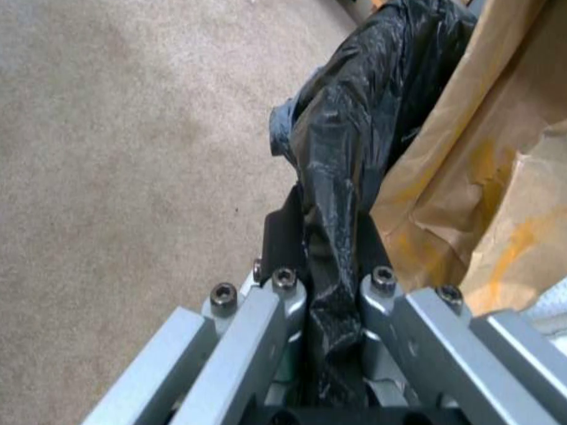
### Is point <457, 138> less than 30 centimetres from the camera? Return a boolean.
True

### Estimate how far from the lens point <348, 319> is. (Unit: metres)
0.084 metres from the camera.

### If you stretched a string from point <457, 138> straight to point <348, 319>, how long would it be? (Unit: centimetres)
Approximately 10.7 centimetres.

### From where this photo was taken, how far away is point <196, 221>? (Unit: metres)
Estimated at 0.541 metres.

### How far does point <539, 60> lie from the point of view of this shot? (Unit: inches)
I'd estimate 5.0 inches.

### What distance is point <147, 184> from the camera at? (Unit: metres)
Around 0.524 metres.

